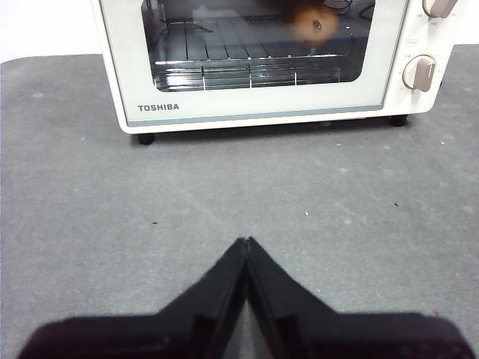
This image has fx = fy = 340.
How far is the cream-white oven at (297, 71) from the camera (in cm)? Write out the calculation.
True span ≈ 35.3 cm
Edges: (107, 71), (444, 71)
Apparent span = 444 − 107 = 337 px
Distance = focal length × true span / apparent span = 340 × 35.3 / 337 = 35.6 cm
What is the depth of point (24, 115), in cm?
45.9
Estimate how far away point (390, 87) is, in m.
0.379
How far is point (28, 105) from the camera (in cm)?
48.5
